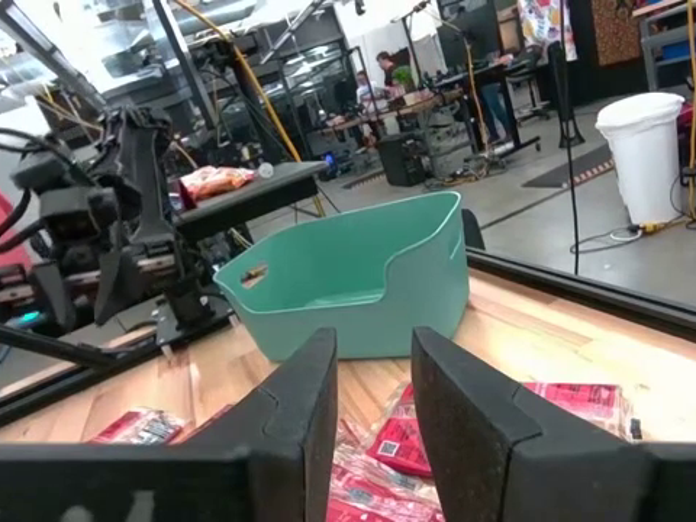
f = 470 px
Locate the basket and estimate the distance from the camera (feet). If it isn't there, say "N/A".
(x=353, y=283), 2.2 ft
